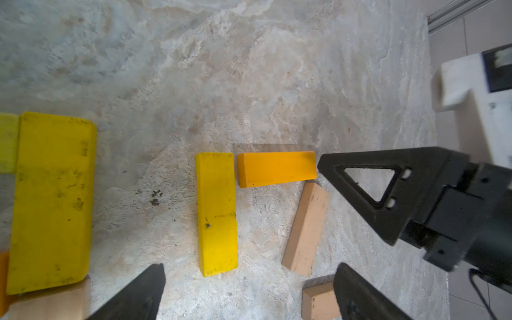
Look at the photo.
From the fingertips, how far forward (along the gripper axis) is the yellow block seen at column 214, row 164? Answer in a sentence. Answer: Projected onto the approach axis, the distance from the fingertips to the yellow block seen at column 214, row 164 comes to 0.065 meters.
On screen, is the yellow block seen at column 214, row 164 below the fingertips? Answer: No.
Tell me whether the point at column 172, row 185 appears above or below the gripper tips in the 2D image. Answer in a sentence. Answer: The point at column 172, row 185 appears above the gripper tips in the 2D image.
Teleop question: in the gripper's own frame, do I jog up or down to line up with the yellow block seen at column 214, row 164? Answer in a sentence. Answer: To aim directly at the yellow block seen at column 214, row 164, the end effector must shift, in its own frame, up.
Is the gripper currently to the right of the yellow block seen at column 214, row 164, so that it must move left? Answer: yes
